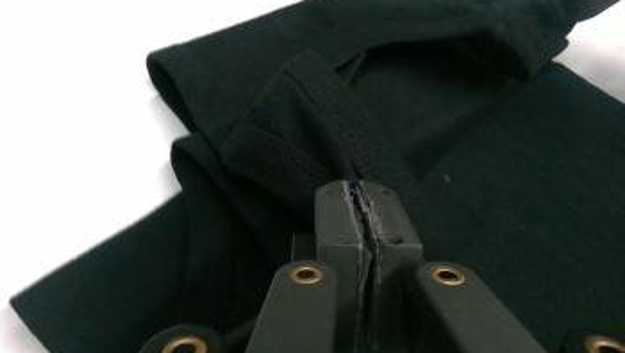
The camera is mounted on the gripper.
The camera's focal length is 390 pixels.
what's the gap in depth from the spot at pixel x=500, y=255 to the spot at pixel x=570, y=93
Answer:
10.2 cm
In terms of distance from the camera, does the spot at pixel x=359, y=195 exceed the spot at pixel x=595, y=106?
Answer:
no
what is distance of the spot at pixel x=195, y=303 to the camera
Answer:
13.2 cm
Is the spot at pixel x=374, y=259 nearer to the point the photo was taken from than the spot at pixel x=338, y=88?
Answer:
yes
